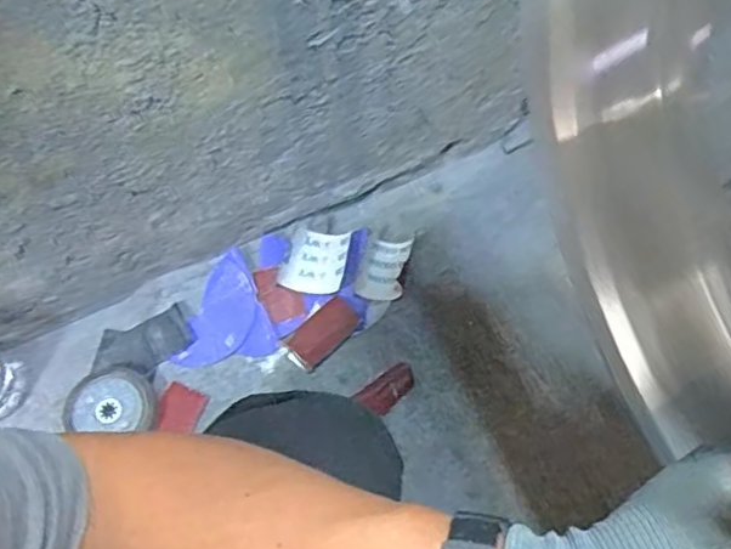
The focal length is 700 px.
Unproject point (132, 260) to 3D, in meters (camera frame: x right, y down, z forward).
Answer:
(-0.282, -0.017, 0.852)

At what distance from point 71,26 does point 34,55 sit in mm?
39

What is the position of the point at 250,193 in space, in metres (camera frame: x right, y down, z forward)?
(-0.139, -0.098, 0.853)

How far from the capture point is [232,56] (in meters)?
0.670

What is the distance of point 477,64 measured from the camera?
849mm

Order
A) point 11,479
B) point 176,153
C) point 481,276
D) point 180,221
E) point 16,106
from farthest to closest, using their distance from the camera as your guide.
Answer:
1. point 481,276
2. point 180,221
3. point 176,153
4. point 16,106
5. point 11,479

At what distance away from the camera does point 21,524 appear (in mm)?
296

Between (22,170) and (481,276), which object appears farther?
(481,276)

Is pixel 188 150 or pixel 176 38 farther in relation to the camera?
pixel 188 150

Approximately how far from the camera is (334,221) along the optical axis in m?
0.968

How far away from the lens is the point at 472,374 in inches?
34.41

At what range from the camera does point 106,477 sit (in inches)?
13.26

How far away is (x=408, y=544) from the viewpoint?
11.61 inches

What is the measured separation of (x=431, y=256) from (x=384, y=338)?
0.435 feet

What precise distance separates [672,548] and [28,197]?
0.652 meters

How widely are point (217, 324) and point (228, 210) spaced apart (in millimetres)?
144

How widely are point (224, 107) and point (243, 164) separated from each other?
10.1cm

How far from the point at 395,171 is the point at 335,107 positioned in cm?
17.9

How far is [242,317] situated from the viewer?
2.890 ft

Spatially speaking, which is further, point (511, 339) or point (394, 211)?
point (394, 211)

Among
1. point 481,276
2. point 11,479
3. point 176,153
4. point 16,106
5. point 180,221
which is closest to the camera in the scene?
point 11,479

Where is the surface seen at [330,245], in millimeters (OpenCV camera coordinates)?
(-46, -38, 936)

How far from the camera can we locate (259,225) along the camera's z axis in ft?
2.971
